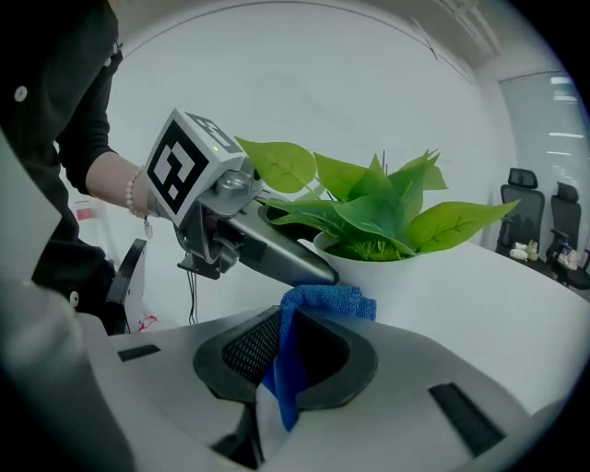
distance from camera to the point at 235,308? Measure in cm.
46.8 cm.
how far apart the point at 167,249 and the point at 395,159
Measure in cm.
99.2 cm.
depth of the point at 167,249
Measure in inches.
16.9 in.
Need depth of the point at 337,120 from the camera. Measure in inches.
16.3 in.
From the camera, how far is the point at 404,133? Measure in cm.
44.6 cm.
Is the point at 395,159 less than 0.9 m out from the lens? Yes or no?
Yes.
